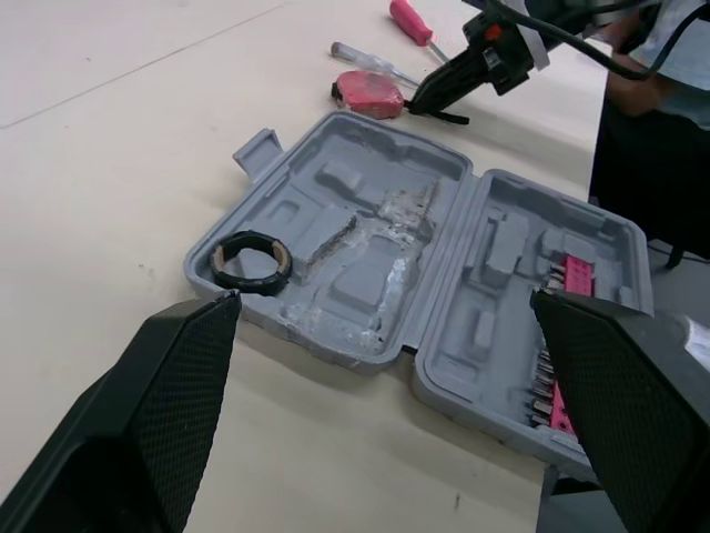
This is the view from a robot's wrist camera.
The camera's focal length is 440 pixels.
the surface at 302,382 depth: 8 inches
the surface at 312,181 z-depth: 12 inches
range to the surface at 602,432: 3 inches
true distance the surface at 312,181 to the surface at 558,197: 7 inches
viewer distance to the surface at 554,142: 16 inches
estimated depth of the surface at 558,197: 12 inches
